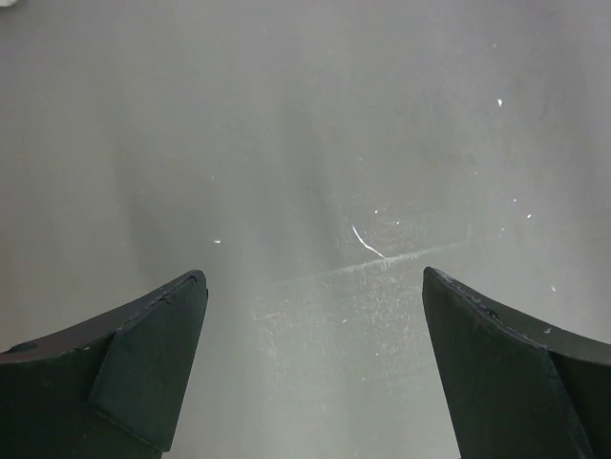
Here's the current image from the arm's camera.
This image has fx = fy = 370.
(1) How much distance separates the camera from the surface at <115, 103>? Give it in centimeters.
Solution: Roughly 27.0 cm.
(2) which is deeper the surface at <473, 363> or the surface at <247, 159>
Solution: The surface at <247, 159> is more distant.
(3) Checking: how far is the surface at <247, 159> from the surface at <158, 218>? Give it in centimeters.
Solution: My estimate is 8.0 cm.
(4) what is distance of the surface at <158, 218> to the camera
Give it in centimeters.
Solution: The camera is 27.6 cm from the surface at <158, 218>.
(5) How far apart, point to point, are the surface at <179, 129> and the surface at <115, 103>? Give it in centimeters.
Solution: My estimate is 4.9 cm.
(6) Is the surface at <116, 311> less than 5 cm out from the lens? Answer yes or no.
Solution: No.
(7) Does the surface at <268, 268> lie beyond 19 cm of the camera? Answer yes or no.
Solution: Yes.
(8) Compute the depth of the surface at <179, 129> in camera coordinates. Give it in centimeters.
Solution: The camera is 27.9 cm from the surface at <179, 129>.
